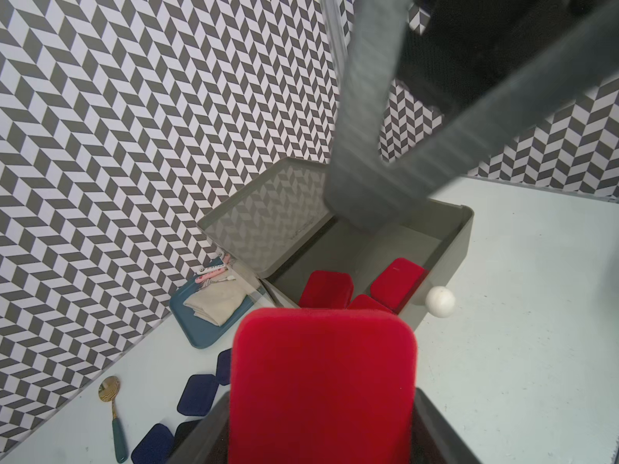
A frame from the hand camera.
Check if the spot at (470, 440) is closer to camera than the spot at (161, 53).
yes
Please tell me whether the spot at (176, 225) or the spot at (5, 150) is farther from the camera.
the spot at (176, 225)
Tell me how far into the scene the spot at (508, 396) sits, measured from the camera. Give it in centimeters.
approx. 31.1 cm
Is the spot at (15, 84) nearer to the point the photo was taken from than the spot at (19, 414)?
yes
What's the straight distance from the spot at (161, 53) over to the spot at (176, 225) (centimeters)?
approx. 30.4 cm
